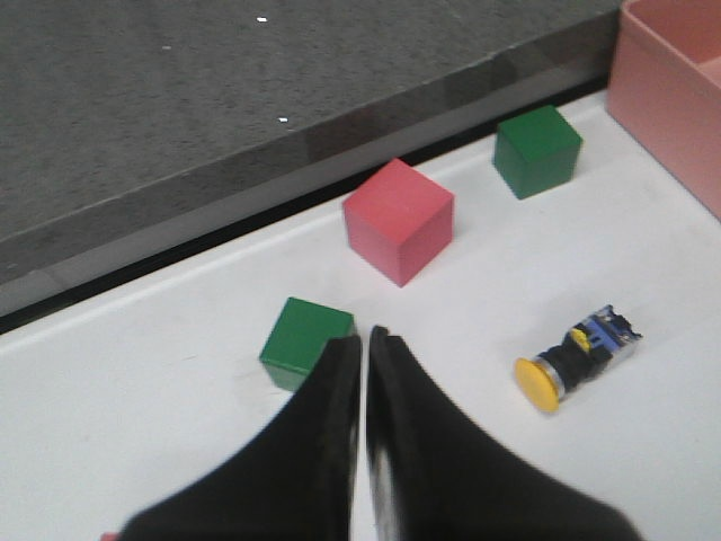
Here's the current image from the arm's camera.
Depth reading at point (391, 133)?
Roughly 447 millimetres from the viewpoint.
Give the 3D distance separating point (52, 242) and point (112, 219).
Around 43 millimetres, point to point.
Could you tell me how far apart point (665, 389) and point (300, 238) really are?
About 292 millimetres apart.
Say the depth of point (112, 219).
The camera is 403 millimetres from point (112, 219).
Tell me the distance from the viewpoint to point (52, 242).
About 397 millimetres from the camera.
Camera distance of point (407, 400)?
I'd say 89 millimetres.
